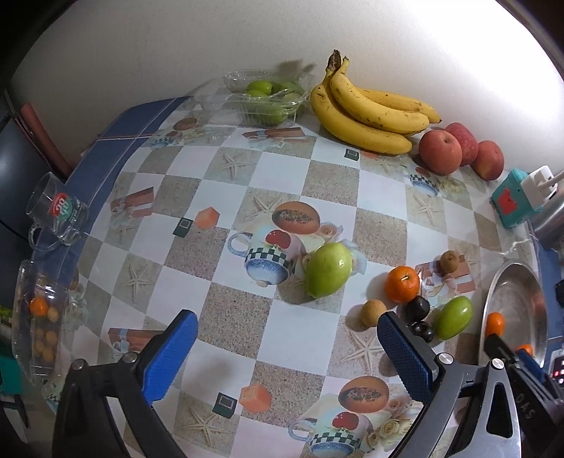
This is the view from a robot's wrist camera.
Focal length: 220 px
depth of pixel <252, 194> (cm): 25.6
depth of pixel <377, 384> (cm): 16.9
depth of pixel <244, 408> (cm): 16.3
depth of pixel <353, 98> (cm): 24.0
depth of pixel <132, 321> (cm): 19.5
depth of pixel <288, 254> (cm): 22.6
